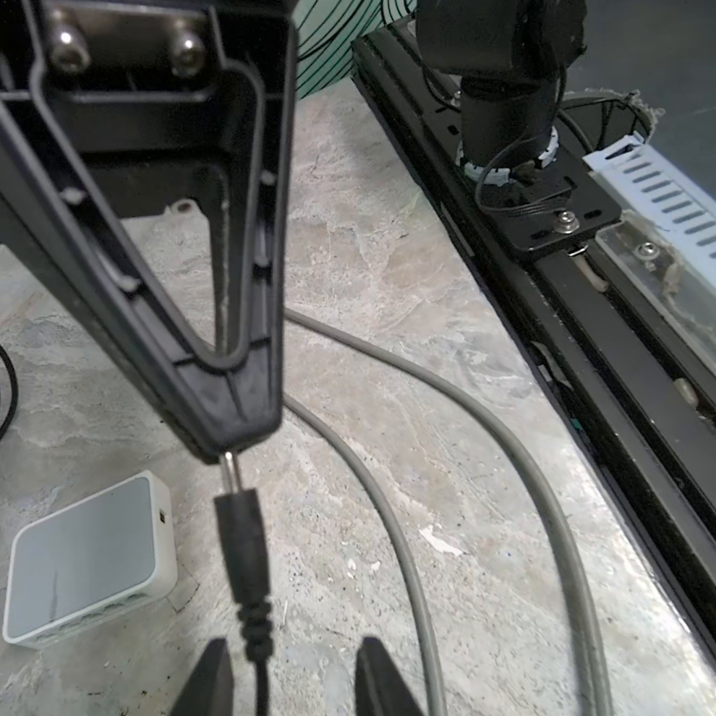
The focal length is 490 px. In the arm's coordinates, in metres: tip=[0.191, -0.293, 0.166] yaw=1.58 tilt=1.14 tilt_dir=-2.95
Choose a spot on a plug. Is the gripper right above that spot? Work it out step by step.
Plug: at (243, 548)
Going straight down, the gripper lands at: (286, 659)
Gap right in the picture ≈ 0.000 m
Gap up in the picture ≈ 0.014 m
Picture right, in the arm's axes = (cos(yaw), sin(yaw)) = (cos(1.58), sin(1.58)) = (-0.009, 1.000)
Picture up, in the arm's axes = (-sin(yaw), cos(yaw)) = (-1.000, -0.009)
Move = gap right * picture right + gap up * picture up = 0.000 * (-0.009, 1.000) + 0.014 * (-1.000, -0.009) = (-0.014, 0.000) m
Goal = tip + move = (0.191, -0.293) + (-0.014, 0.000) = (0.177, -0.293) m
Distance to move = sqrt((-0.014)^2 + 0.000^2) = 0.014 m
Lined up (within 0.02 m)? 0.014 < 0.02, so yes
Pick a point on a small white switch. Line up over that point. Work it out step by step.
Small white switch: at (90, 558)
Going straight down, the gripper lands at: (286, 659)
Gap right in the picture ≈ -0.180 m
Gap up in the picture ≈ 0.081 m
Picture right, in the arm's axes = (cos(yaw), sin(yaw)) = (cos(1.58), sin(1.58)) = (-0.009, 1.000)
Picture up, in the arm's axes = (-sin(yaw), cos(yaw)) = (-1.000, -0.009)
Move = gap right * picture right + gap up * picture up = -0.180 * (-0.009, 1.000) + 0.081 * (-1.000, -0.009) = (-0.079, -0.181) m
Goal = tip + move = (0.191, -0.293) + (-0.079, -0.181) = (0.112, -0.474) m
Distance to move = sqrt((-0.079)^2 + (-0.181)^2) = 0.197 m
Lined up before the move (within 0.02 m)? 0.197 >= 0.02, so no
